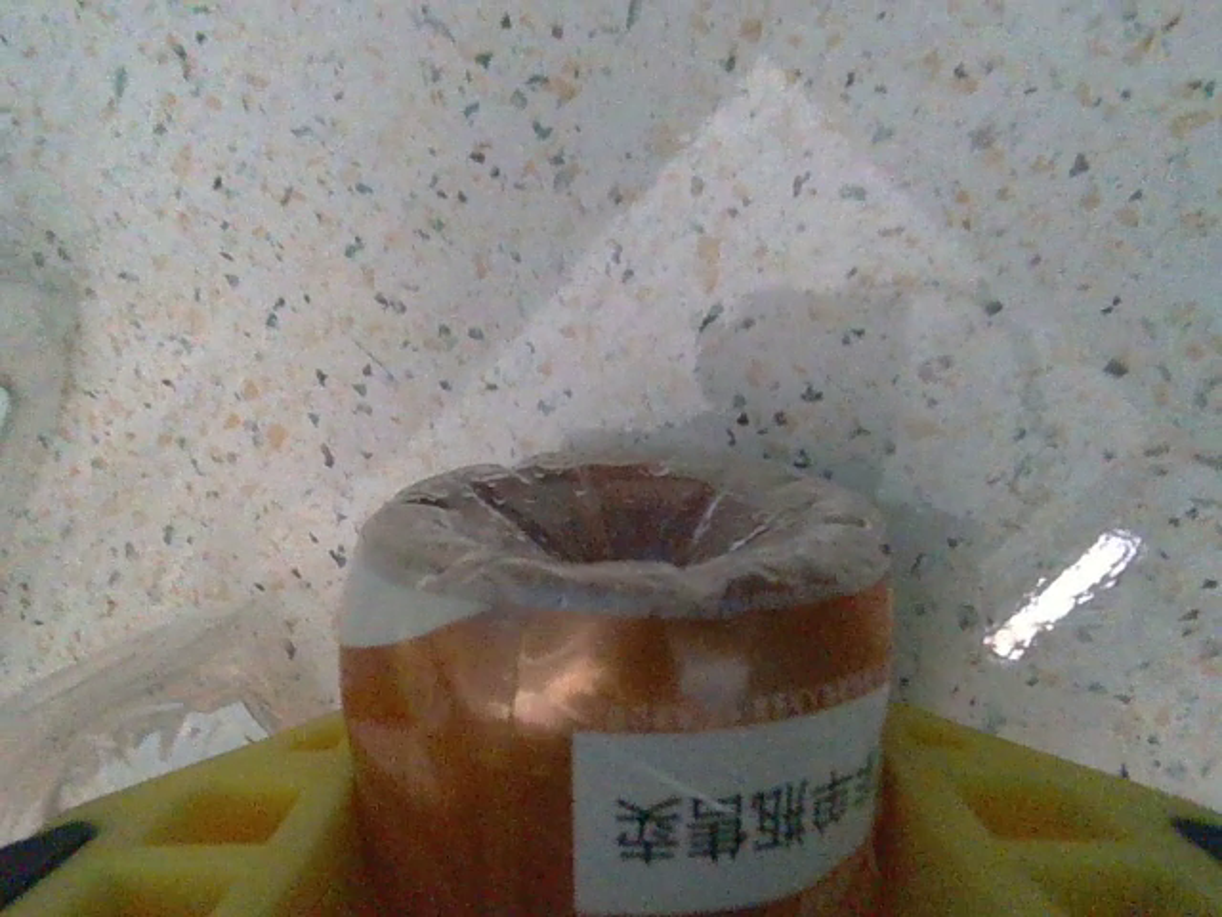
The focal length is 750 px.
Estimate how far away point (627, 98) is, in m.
0.10
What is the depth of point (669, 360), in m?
0.11
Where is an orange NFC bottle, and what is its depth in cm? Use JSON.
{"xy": [617, 663], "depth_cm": 5.5}
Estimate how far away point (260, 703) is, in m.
0.13
